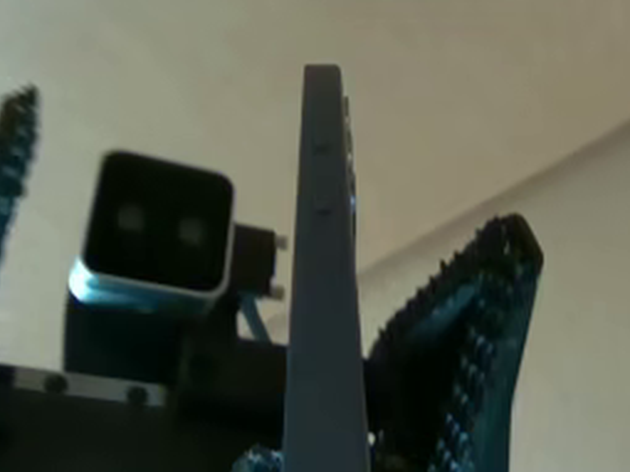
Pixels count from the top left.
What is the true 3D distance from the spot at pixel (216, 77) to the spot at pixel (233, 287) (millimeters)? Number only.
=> 397
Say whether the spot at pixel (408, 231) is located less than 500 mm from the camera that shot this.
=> no
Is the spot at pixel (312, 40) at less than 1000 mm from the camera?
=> yes
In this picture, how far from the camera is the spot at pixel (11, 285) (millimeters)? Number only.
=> 739
